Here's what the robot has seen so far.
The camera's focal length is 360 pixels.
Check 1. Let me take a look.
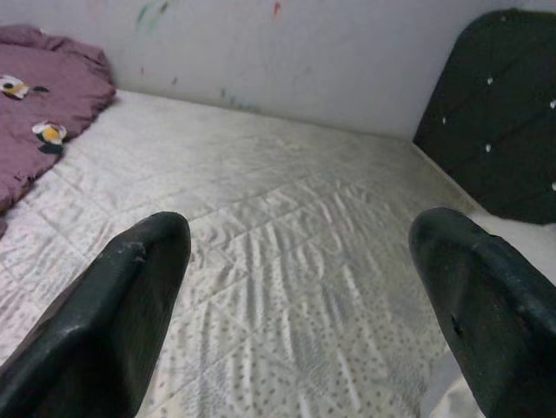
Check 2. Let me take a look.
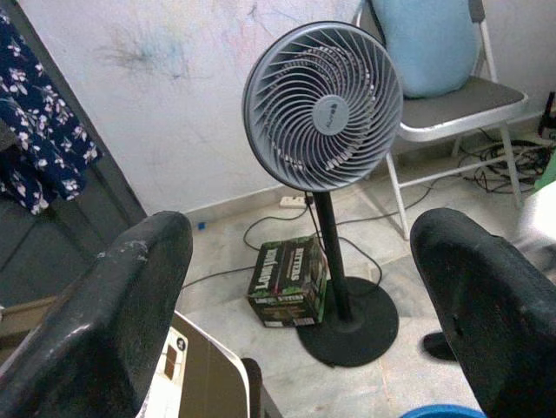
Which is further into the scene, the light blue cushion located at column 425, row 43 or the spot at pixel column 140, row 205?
the spot at pixel column 140, row 205
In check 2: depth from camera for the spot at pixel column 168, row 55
45.5 inches
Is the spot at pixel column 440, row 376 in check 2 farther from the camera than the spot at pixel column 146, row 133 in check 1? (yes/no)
no
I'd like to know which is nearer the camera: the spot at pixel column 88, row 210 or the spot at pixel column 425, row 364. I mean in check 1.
the spot at pixel column 425, row 364
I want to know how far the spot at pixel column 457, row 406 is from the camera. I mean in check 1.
17.5 inches
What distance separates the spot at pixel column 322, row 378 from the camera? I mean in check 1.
19.9 inches
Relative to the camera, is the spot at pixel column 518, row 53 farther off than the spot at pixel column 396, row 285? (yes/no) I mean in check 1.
yes
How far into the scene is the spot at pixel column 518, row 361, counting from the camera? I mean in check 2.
2.4 inches
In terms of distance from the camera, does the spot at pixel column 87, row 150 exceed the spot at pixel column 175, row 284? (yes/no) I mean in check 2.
yes
